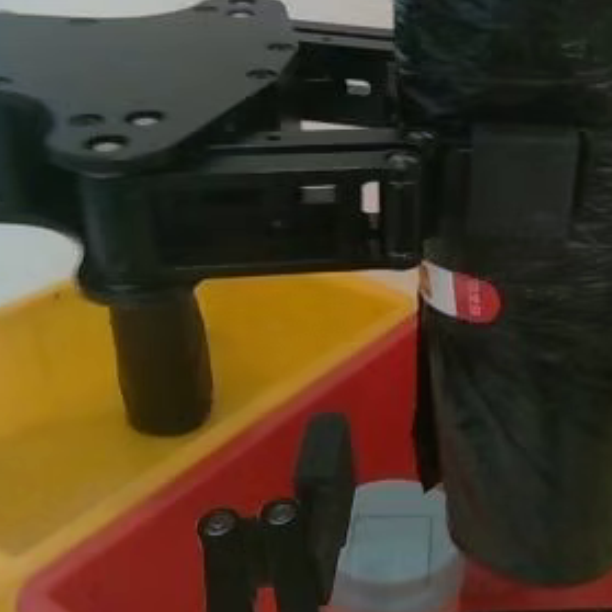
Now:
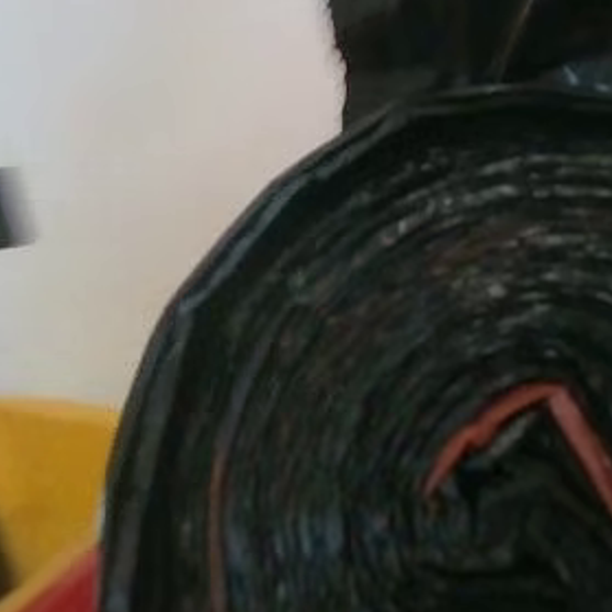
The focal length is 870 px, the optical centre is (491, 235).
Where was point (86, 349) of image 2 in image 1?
hidden
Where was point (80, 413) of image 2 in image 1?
hidden
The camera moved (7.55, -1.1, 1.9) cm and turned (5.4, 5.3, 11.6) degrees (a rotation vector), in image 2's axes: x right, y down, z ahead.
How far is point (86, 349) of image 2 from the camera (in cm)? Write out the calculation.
In image 1: hidden, so can't triangulate
Estimated depth ≈ 57.8 cm
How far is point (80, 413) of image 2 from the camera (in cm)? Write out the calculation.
In image 1: hidden, so can't triangulate
Estimated depth ≈ 48.2 cm
